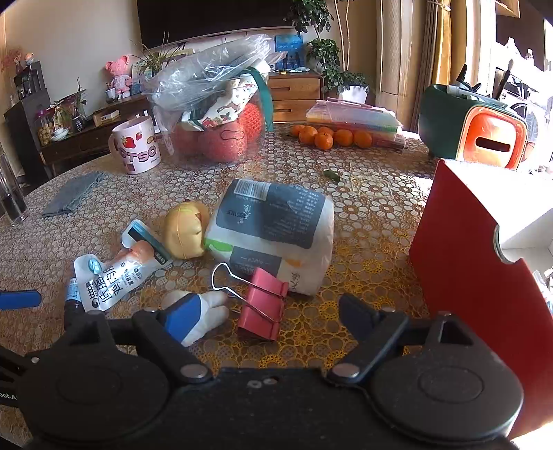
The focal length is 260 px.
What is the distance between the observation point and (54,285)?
239 millimetres

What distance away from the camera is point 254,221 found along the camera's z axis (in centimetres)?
23.5

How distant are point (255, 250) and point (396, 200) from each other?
0.215 metres

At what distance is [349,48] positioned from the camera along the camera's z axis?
52.77 inches

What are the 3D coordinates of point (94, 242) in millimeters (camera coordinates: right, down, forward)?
(-246, 9, 297)

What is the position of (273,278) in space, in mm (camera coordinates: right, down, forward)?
(2, 34, 208)

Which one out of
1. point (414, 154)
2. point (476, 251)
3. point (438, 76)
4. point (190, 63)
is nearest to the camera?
point (476, 251)

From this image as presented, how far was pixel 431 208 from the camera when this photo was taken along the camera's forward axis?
0.637ft

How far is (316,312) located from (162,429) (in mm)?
183

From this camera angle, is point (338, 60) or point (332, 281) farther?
point (338, 60)

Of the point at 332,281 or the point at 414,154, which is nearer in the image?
the point at 332,281

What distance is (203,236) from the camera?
24.3 cm

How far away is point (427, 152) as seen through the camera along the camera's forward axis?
44.7cm

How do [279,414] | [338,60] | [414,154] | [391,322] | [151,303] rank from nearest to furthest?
[279,414] → [391,322] → [151,303] → [414,154] → [338,60]

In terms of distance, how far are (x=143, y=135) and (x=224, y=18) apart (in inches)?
63.41

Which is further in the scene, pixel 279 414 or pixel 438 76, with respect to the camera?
pixel 438 76

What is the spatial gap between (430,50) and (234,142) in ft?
4.831

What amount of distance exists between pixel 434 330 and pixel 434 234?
5.99 inches

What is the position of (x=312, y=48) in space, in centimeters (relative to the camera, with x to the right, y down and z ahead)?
(27.9, -126.9, 138.8)

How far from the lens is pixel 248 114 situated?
41.6cm

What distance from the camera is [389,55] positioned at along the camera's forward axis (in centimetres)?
119.8

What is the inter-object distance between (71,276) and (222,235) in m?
0.213

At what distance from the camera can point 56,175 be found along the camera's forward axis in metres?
1.860
